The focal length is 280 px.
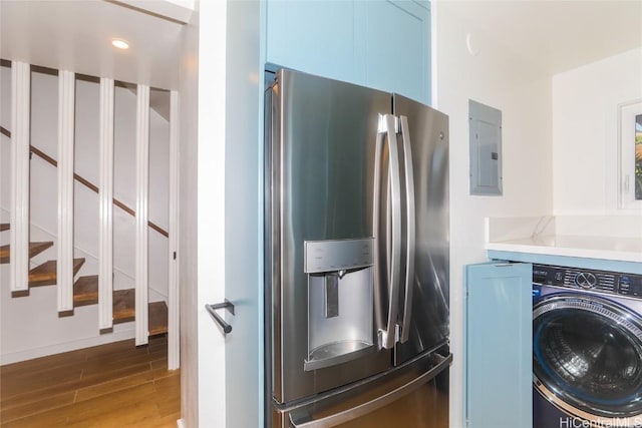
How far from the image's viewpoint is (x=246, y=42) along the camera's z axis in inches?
40.7

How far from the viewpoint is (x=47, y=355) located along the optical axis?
105 inches

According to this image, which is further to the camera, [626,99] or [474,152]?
[626,99]

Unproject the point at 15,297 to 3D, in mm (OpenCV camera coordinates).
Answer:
(-2787, 760, 2570)

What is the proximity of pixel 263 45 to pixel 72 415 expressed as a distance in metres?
2.56

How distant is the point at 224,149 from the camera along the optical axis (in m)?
1.35

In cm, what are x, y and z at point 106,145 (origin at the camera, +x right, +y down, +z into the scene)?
(-175, -56, 230)

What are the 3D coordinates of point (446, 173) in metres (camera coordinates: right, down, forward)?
(0.57, -0.18, 1.28)

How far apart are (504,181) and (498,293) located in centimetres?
73

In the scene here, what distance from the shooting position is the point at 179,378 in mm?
2328

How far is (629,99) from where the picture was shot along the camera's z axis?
6.63 ft

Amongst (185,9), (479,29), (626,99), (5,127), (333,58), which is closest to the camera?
(333,58)

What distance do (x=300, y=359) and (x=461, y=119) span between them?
1454mm

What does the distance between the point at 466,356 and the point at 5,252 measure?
11.6ft

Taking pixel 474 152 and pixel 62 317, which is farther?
pixel 62 317

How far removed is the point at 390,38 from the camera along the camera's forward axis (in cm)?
122

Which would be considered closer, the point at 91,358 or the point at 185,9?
the point at 185,9

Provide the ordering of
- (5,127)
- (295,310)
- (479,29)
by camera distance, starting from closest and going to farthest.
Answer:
(295,310)
(479,29)
(5,127)

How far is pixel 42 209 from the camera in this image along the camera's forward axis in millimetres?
2842

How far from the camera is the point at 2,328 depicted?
98.3 inches

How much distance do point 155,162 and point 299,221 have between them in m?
3.37

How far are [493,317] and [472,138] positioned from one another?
995mm

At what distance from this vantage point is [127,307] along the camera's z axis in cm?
265
